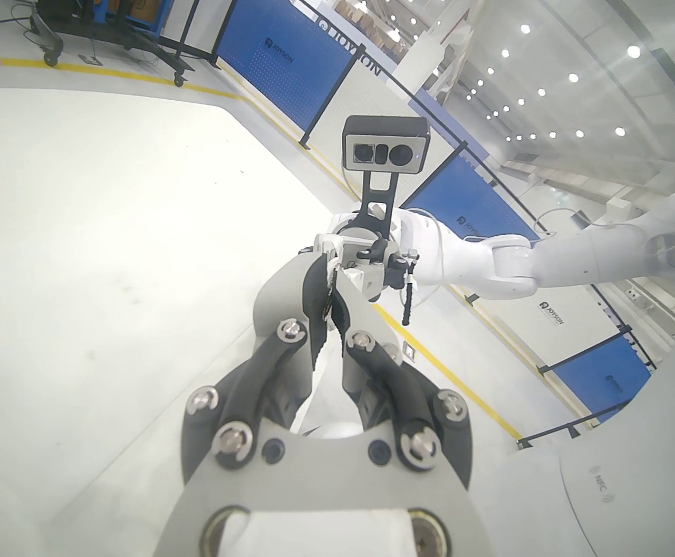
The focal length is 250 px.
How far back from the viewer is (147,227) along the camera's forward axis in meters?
0.314

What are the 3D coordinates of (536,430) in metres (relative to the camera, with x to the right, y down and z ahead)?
(1.867, 1.363, 2.122)

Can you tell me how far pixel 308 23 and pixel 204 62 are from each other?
1367 mm

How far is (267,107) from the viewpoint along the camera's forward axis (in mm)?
3049

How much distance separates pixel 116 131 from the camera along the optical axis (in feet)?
1.242

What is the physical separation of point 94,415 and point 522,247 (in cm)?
53.5

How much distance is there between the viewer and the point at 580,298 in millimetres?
2842

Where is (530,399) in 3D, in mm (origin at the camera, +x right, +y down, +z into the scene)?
(2094, 1253, 2477)

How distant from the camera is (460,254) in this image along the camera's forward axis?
0.368m

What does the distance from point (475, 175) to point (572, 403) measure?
329.6 cm

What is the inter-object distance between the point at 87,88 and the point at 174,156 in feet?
5.787

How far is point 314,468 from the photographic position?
0.203ft

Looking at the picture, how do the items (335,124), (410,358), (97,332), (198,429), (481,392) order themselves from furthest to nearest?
(335,124), (481,392), (410,358), (97,332), (198,429)

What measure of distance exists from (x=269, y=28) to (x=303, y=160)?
58.47 inches

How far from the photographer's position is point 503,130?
5.337 m

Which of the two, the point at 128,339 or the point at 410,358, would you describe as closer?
the point at 128,339

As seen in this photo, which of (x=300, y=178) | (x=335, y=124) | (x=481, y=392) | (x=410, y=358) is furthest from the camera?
(x=335, y=124)

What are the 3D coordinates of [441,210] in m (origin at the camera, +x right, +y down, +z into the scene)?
(1.297, -0.776, 2.858)

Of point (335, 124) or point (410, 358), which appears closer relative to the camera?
point (410, 358)

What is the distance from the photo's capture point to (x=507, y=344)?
10.267 ft

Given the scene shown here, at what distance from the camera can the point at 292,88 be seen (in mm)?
2833
